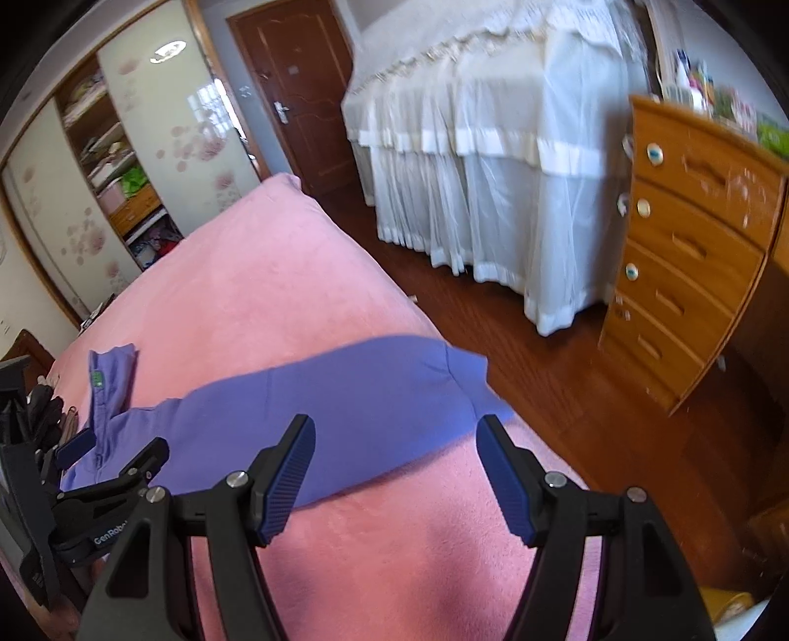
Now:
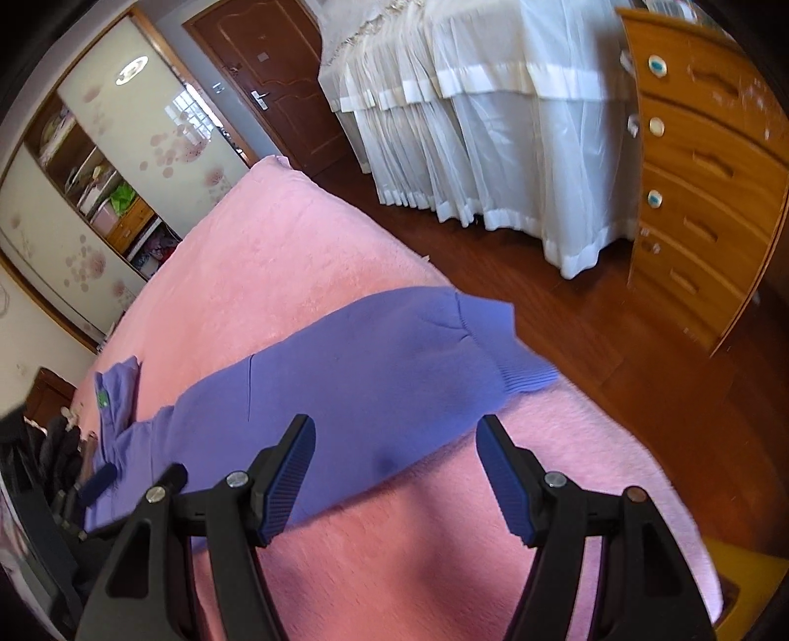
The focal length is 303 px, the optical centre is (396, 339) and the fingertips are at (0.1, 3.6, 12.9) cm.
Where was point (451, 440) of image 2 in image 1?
[432, 449]
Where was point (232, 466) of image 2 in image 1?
[233, 465]
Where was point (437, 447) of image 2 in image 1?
[422, 454]
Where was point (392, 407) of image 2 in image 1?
[390, 422]
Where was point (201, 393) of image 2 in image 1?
[215, 393]
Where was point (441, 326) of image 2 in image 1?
[431, 368]
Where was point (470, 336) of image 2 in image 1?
[453, 378]
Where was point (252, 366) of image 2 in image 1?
[272, 378]
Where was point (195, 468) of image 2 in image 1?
[190, 460]
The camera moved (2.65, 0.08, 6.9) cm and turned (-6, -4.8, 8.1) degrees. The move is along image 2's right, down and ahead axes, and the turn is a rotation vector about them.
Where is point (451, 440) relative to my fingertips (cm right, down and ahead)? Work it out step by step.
Same point in image 1: (432, 449)
Lens distortion: too large to triangulate
Depth ≈ 15.7 cm
Right of the camera ≈ 3.0 cm
Down from the camera ≈ 5.5 cm
From the fingertips = (right, down, depth) - fingertips = (3.0, 5.5, 15.7) - (0.1, 3.6, 12.9) = (2.9, 1.9, 2.8) cm
If I closed now, would that point be between the fingertips? no
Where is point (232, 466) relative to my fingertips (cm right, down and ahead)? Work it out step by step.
Same point in image 1: (233, 465)
Lens distortion: too large to triangulate
Depth ≈ 21.1 cm
Right of the camera ≈ -13.8 cm
Down from the camera ≈ 10.7 cm
From the fingertips = (right, down, depth) - fingertips = (-13.8, 10.7, 21.1) - (0.1, 3.6, 12.9) = (-13.9, 7.1, 8.2) cm
If I closed now, would that point be between the fingertips? no
